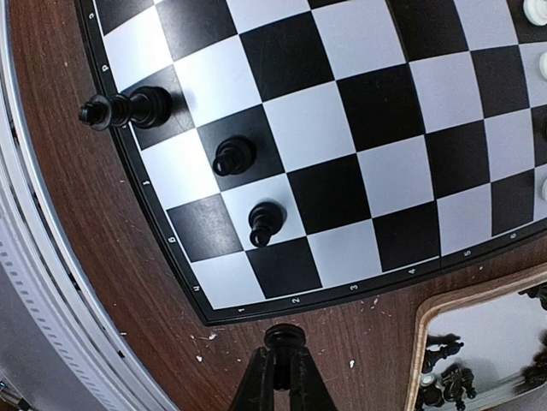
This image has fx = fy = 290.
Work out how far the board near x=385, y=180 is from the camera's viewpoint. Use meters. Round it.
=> 0.12 m
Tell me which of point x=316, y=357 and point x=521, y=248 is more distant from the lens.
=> Point x=316, y=357
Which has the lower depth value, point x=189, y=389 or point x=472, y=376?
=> Point x=472, y=376
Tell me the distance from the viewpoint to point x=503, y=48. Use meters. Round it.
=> 0.09 m
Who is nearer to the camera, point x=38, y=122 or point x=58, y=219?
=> Point x=38, y=122
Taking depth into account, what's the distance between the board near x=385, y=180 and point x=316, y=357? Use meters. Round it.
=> 0.14 m
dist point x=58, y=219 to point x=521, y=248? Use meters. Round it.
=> 0.32 m
